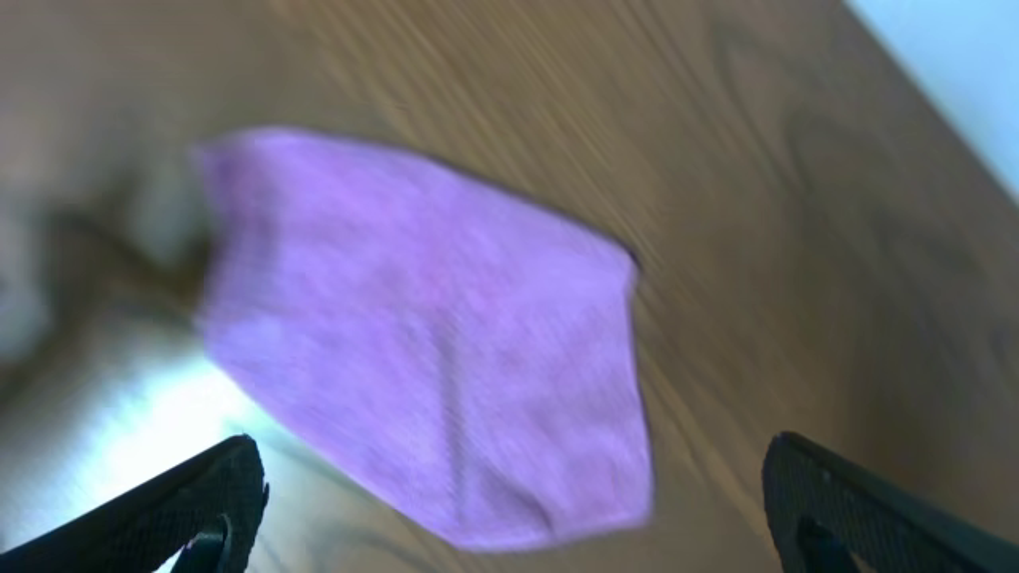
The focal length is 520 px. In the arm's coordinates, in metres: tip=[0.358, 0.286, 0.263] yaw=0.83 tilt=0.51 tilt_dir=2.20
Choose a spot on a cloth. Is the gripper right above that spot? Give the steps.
Cloth: pixel (416, 325)
Going straight down, the gripper lands at: (463, 361)
Gap right in the image ≈ -0.034 m
Gap up in the image ≈ 0.025 m
Image right, in the arm's axes = (cos(yaw), sin(yaw)) = (cos(0.83), sin(0.83)) = (0.675, 0.738)
Image up, in the arm's axes = (-sin(yaw), cos(yaw)) = (-0.738, 0.675)
Move = gap right × image right + gap up × image up = -0.034 × (0.675, 0.738) + 0.025 × (-0.738, 0.675) = (-0.041, -0.008) m
Target = tip + move = (0.358, 0.286) + (-0.041, -0.008) = (0.317, 0.278) m
Distance to move = √((-0.041)² + (-0.008)²) = 0.042 m
Lined up (within 0.02 m)? 0.042 ≥ 0.02, so no
